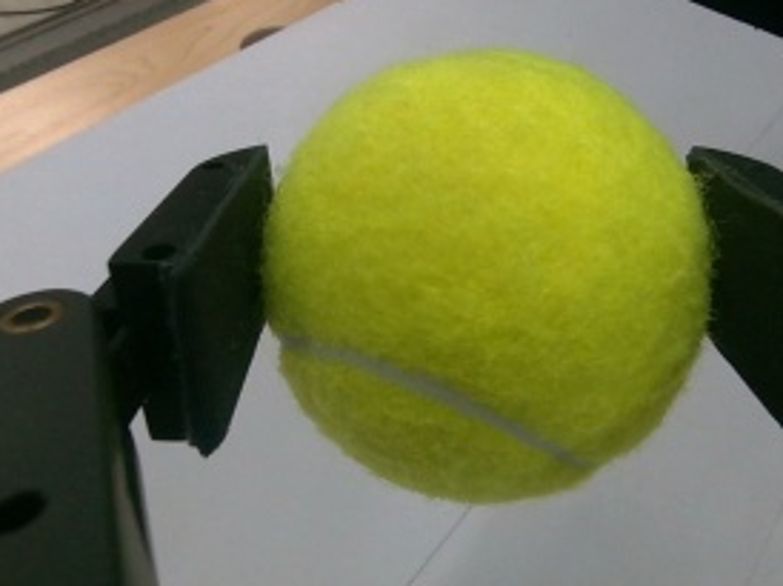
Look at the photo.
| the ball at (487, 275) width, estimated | 6.7 centimetres |
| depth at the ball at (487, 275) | 8.0 centimetres |
